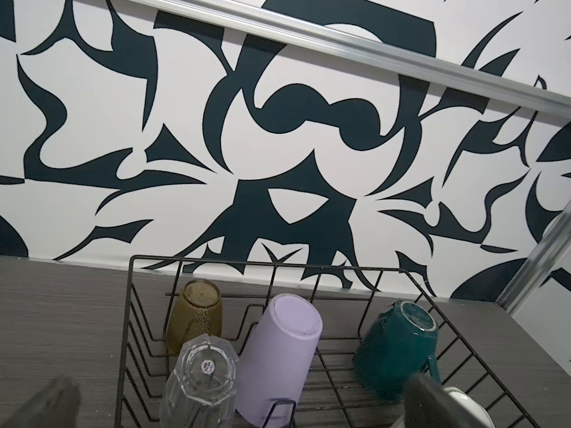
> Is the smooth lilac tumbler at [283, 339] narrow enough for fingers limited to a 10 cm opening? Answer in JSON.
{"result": true}
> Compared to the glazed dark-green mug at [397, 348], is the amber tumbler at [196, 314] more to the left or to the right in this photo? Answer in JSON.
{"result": "left"}
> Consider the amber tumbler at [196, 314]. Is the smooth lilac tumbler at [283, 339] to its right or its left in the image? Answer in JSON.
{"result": "right"}
